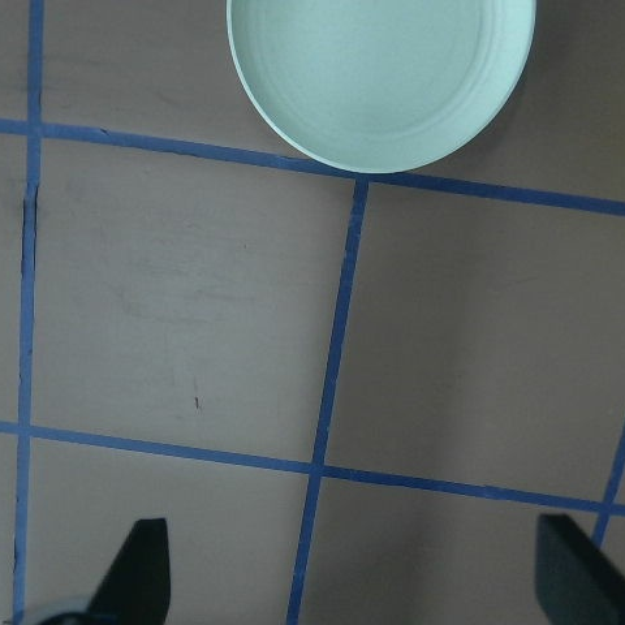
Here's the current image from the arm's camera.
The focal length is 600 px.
1. How far is the pale green plate at x=374, y=85 displaced sideways from the gripper fingers?
[A] right by 0.038 m
[B] left by 0.038 m
A
2. Distance from the jaw tips to the pale green plate at x=374, y=85 along the approach axis?
[A] 0.281 m
[B] 0.179 m
A
